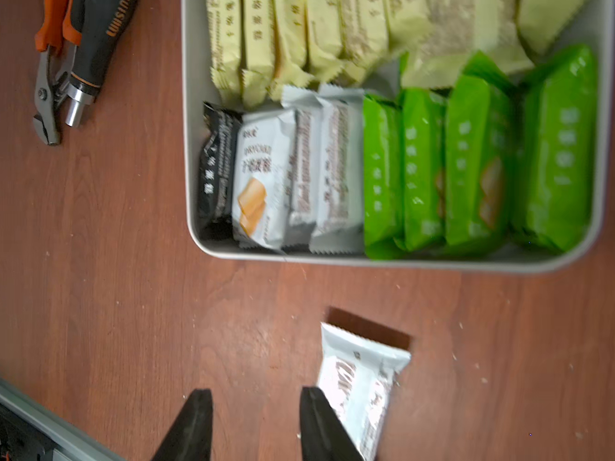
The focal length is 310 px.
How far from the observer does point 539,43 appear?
0.16 metres

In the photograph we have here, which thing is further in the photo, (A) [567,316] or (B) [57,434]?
(B) [57,434]

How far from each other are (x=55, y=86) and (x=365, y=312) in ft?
1.15

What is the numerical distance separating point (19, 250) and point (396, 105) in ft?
1.37

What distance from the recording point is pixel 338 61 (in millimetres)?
172

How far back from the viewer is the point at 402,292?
20.3 cm

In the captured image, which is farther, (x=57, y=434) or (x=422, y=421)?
(x=57, y=434)

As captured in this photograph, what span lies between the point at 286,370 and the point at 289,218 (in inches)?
4.50

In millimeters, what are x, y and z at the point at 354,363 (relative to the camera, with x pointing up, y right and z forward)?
(-77, 27, 199)

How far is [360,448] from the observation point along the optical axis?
0.20 meters

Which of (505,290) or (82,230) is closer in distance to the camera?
(505,290)

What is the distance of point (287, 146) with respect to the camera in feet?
0.56

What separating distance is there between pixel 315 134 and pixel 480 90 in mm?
75

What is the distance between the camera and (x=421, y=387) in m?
0.20

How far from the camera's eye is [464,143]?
5.66 inches

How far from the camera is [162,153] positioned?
249 millimetres

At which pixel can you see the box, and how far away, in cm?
(187,103), 18.3 cm

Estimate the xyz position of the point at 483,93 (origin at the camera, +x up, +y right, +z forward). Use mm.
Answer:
(52, 71, 141)

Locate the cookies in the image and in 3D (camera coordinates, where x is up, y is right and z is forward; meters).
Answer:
[381,160], at (0.032, 0.035, 0.161)
